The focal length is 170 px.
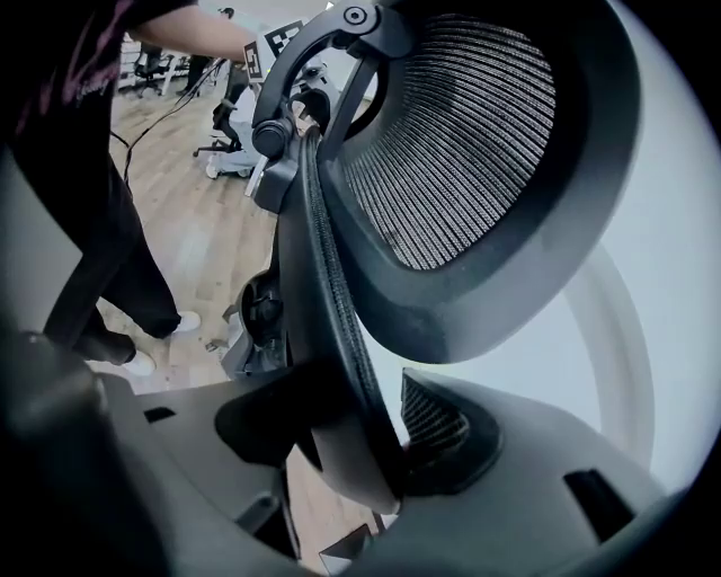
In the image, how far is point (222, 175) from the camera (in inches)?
47.00

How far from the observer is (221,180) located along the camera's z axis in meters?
1.168
